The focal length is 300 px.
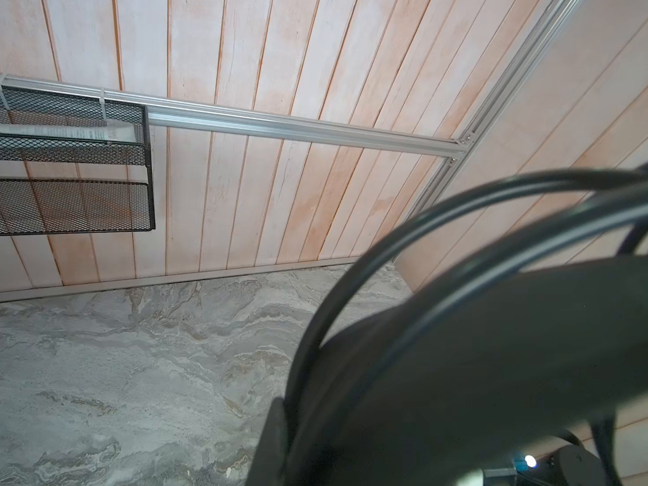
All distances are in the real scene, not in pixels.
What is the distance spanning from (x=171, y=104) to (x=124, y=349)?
42.2 cm

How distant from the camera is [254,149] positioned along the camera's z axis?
0.59m

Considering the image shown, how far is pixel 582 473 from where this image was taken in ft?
0.94

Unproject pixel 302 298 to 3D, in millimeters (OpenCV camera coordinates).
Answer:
(-60, 133, 766)

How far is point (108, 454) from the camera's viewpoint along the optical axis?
424 millimetres

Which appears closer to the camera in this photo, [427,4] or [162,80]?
[162,80]

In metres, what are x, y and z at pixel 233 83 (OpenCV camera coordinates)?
(-0.154, -0.251, 0.490)

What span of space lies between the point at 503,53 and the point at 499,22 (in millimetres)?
71

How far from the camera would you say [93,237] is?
1.791 feet

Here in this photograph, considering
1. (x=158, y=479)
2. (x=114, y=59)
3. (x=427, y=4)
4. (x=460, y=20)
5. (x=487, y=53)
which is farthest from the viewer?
(x=487, y=53)

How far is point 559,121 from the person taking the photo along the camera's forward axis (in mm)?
676

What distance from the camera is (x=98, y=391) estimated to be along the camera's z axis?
0.47 metres

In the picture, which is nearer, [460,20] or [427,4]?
[427,4]

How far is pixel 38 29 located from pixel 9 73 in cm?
6.9

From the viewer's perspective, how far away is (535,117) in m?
0.71

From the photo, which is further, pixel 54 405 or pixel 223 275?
pixel 223 275

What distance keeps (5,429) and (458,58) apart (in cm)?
100.1

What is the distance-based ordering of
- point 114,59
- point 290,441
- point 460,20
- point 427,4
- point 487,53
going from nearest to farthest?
point 290,441 → point 114,59 → point 427,4 → point 460,20 → point 487,53

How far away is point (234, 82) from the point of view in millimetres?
490

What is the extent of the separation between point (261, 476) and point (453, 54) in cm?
75.7

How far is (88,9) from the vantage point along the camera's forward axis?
0.35 metres

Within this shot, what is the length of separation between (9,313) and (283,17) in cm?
68.5

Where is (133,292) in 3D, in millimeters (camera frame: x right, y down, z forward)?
(-414, 100, 607)
